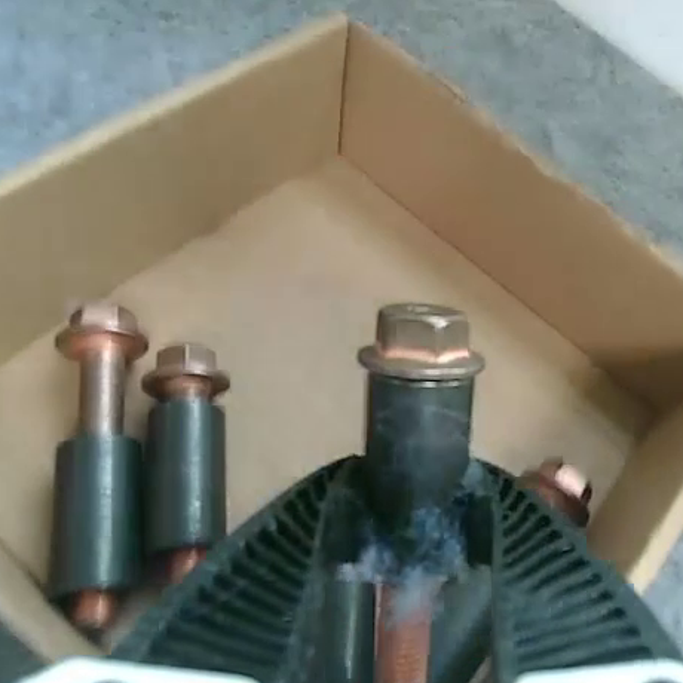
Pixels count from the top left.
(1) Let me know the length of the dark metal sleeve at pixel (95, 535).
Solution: approx. 3.3 centimeters
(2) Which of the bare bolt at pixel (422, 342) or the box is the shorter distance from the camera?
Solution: the bare bolt
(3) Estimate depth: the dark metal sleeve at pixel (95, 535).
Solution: approx. 13.8 centimeters
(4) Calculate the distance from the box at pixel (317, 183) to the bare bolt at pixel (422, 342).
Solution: approx. 13.7 centimeters
